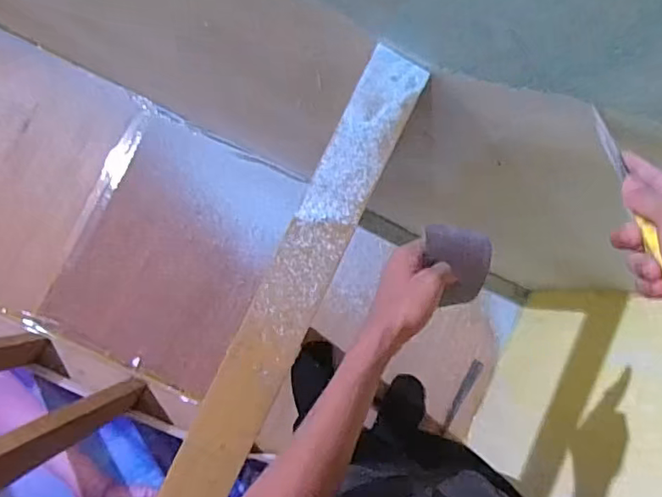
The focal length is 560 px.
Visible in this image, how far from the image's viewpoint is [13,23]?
4.749 ft

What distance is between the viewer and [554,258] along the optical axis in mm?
1357

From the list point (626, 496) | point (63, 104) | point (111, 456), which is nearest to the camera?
point (626, 496)

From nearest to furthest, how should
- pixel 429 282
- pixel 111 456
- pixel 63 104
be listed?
pixel 429 282 < pixel 111 456 < pixel 63 104

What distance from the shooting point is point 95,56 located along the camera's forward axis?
142.4 centimetres

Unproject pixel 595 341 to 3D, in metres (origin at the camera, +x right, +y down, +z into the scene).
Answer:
(0.494, 0.174, 1.028)

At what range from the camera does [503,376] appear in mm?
1404

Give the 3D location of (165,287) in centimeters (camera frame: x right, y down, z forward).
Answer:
(-43.2, 10.3, 146.2)

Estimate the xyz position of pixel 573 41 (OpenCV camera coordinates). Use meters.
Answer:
(0.185, -0.158, 0.420)

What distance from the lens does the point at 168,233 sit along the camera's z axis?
146.6cm

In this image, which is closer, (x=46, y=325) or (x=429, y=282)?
(x=429, y=282)

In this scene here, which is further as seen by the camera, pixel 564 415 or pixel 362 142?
pixel 564 415

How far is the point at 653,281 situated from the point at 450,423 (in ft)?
3.706

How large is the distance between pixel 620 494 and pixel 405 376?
2.178ft

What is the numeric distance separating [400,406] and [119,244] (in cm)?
84.3

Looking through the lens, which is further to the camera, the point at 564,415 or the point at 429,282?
the point at 564,415

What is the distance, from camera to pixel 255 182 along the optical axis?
4.691 ft

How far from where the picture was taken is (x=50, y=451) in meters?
0.933

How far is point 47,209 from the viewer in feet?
4.878

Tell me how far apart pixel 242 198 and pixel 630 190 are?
1129 mm

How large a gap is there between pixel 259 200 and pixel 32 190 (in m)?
0.616

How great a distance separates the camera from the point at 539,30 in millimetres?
429

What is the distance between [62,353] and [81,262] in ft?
0.758
